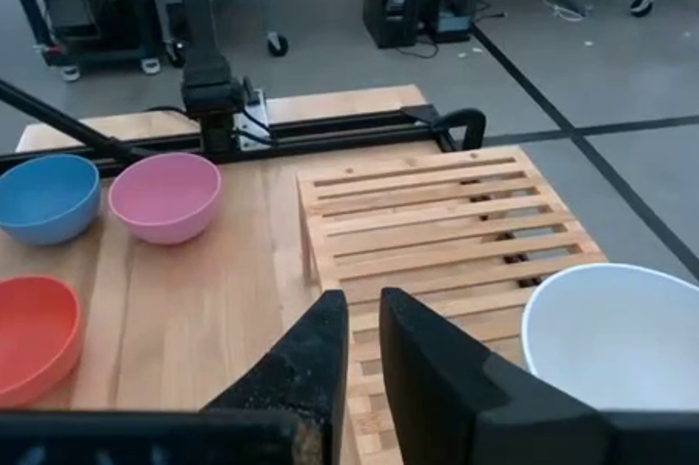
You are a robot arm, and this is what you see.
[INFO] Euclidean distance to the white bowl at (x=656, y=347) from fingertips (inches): 13.0
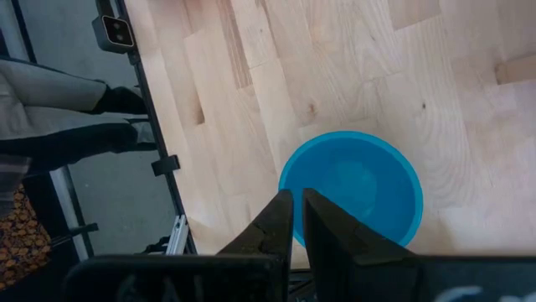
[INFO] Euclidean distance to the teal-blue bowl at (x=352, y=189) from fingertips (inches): 10.2
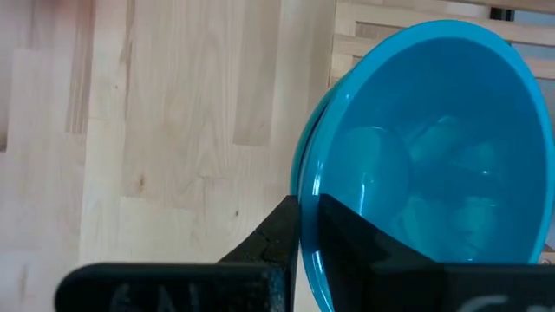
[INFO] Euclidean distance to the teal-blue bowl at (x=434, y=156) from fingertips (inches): 4.1
